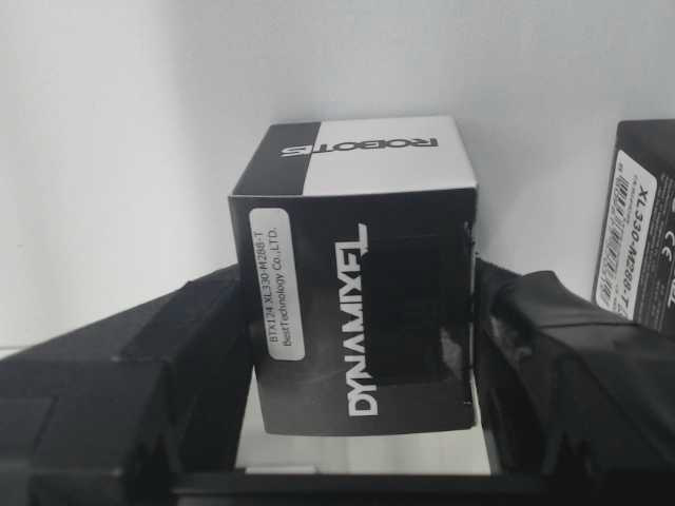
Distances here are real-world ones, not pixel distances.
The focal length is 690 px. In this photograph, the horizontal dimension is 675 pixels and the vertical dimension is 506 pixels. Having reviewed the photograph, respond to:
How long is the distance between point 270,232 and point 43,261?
0.098 metres

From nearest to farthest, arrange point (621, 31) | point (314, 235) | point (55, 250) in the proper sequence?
point (314, 235)
point (621, 31)
point (55, 250)

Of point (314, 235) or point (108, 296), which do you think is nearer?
point (314, 235)

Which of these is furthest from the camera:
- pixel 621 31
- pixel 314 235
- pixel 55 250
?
pixel 55 250

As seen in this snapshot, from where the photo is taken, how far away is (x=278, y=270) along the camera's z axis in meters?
0.143

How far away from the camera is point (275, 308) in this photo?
147 millimetres

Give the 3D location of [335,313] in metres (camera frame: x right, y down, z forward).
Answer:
(0.001, 0.011, 0.147)

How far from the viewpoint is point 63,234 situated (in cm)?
20.0

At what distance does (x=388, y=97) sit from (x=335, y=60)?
0.017 m

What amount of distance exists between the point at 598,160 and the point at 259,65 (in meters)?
0.095

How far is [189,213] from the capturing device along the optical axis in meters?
0.197

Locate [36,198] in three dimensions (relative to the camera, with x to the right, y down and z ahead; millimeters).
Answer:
(-85, -18, 195)

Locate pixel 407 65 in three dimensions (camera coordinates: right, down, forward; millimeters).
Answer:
(19, -51, 176)

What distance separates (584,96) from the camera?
0.179m

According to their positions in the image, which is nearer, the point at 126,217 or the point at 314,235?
the point at 314,235

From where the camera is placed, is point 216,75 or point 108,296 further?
point 108,296

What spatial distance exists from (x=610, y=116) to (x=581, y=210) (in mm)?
27

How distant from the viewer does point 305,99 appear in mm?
181

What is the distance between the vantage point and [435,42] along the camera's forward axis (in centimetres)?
17.4

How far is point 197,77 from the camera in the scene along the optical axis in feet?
0.590

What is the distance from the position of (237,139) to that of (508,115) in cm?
7.3

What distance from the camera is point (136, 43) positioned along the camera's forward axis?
0.176m

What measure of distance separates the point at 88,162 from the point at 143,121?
0.81 inches
